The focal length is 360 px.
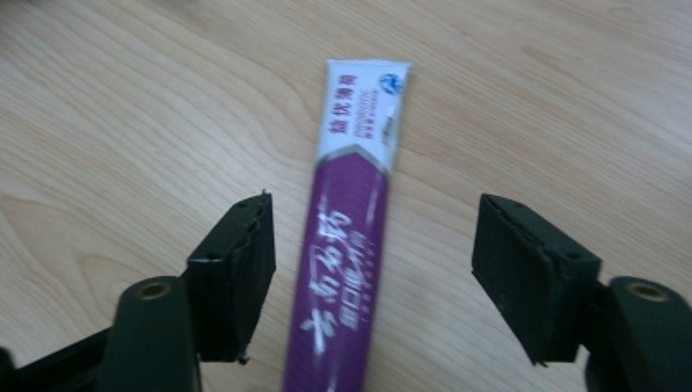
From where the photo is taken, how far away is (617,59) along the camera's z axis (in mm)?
200

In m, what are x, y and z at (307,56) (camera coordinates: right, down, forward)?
(-0.022, -0.080, 0.204)

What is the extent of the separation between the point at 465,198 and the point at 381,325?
72 millimetres

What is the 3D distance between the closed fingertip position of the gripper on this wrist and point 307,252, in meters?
0.041

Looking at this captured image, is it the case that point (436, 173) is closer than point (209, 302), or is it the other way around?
point (209, 302)

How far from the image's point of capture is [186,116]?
0.190 metres

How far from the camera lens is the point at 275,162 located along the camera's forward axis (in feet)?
0.589

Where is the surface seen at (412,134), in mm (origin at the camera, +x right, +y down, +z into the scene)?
(35, -32, 184)

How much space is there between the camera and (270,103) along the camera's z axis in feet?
0.633

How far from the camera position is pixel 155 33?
0.699ft

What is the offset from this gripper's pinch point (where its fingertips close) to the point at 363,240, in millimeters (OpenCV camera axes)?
(-2, 12, 31)

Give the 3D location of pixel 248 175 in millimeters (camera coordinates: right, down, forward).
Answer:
(-48, -10, 177)

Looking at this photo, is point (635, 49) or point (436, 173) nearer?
point (436, 173)

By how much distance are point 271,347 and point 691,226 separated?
19.9 centimetres

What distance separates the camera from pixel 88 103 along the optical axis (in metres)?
0.194

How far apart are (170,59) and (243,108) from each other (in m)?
0.058

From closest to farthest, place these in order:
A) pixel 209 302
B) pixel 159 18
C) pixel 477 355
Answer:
1. pixel 209 302
2. pixel 477 355
3. pixel 159 18

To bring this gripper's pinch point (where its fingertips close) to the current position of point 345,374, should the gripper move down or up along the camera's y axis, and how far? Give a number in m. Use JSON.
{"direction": "down", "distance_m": 0.058}

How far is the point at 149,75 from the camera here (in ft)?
0.660

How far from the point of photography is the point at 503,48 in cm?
20.4

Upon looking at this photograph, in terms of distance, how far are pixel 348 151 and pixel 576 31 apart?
0.163 m

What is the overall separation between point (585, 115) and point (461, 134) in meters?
0.069

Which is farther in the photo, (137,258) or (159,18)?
(159,18)

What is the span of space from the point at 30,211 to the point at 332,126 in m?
0.153

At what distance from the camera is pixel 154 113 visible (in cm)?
19.1

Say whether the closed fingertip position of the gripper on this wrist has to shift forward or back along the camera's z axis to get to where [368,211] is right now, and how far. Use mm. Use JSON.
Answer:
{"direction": "forward", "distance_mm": 36}

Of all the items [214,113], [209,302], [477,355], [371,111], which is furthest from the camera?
[214,113]
